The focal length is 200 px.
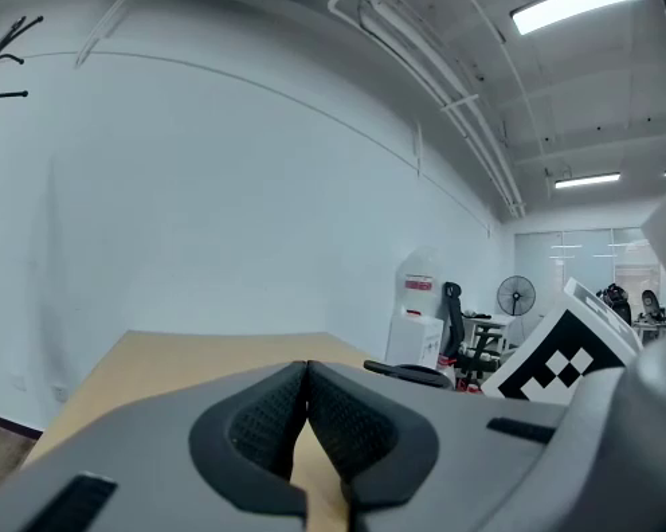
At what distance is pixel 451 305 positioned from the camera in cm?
200.7

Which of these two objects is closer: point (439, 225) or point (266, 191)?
point (266, 191)

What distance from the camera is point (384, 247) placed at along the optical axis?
151.7 cm

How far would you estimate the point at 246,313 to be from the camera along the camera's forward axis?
93.5 centimetres

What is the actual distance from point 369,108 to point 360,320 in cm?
172.9

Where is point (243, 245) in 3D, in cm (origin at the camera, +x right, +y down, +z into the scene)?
(-43.3, -10.2, 92.7)

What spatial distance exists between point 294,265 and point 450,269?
1.88 metres

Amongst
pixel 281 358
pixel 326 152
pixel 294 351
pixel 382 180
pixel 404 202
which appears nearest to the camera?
pixel 281 358

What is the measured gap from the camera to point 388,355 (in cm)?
155.0

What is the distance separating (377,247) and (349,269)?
1.012 feet

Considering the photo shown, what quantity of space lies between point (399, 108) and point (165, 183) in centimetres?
217.1

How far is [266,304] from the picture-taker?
1.00 m

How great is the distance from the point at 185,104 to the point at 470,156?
374.1 cm

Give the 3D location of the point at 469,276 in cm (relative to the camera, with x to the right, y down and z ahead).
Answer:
(182.3, 13.9, 251.7)

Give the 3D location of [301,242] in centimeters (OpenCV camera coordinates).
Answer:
(-17.4, -13.2, 111.4)

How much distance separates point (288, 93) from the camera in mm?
1056

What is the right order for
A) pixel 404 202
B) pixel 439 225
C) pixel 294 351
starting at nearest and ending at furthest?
1. pixel 294 351
2. pixel 404 202
3. pixel 439 225

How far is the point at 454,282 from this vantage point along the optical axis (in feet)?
7.37

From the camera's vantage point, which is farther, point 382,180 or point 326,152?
point 382,180

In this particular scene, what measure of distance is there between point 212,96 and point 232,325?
1.25 meters

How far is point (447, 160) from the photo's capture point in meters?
2.26

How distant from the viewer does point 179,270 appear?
2.463 ft

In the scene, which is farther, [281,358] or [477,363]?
[477,363]
